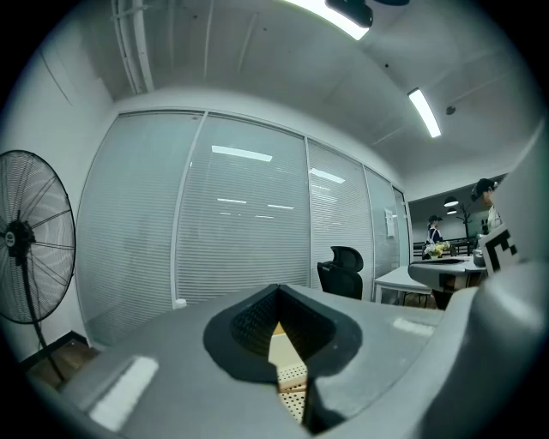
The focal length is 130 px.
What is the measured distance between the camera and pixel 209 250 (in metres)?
0.805

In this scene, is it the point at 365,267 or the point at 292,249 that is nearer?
the point at 292,249

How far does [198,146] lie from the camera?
87.4cm

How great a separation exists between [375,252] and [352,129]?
207.6cm

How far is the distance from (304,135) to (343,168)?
63.9 cm

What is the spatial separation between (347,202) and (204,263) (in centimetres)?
151.0

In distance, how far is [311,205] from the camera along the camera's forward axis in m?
1.154

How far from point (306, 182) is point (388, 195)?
1858 millimetres

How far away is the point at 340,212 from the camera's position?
4.230ft

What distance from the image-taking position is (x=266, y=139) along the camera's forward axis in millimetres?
1109

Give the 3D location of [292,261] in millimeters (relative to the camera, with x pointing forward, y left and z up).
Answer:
(1004, -140, -332)

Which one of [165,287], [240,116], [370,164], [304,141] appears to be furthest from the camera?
[370,164]

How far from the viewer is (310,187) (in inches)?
46.52

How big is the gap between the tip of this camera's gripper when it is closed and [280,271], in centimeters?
91.2

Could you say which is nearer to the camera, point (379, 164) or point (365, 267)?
point (365, 267)

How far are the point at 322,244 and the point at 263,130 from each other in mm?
1232

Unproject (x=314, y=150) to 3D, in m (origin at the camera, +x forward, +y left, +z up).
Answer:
(1.318, -0.438, 0.793)

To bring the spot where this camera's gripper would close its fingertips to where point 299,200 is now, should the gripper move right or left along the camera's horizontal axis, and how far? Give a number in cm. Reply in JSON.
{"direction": "right", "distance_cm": 20.7}

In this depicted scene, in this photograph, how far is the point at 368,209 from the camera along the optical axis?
1.509 meters

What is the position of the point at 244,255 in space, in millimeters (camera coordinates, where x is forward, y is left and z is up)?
(883, 216, -250)

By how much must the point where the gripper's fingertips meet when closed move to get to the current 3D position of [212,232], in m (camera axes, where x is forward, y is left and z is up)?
(0.720, 0.440, -0.030)

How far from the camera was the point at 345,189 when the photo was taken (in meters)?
1.383

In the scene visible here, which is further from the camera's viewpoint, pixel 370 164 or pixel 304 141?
pixel 370 164

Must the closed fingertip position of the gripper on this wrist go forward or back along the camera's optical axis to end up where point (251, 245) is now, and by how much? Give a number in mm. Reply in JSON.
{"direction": "forward", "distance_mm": 802}

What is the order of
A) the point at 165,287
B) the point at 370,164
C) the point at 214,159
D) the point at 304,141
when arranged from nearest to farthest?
the point at 165,287 → the point at 214,159 → the point at 304,141 → the point at 370,164

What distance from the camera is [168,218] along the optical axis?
0.730 m

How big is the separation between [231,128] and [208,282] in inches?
50.76
